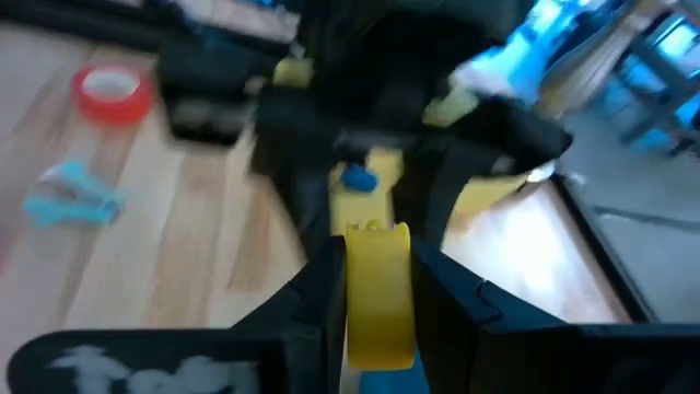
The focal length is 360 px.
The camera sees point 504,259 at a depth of 15.5 inches.
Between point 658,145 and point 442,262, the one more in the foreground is point 442,262.
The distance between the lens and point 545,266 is 16.1 inches.
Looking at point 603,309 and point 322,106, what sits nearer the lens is point 322,106.
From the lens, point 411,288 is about 3.5 inches away.
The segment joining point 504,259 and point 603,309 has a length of 4.9 inches.
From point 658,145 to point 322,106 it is 150.4 inches.
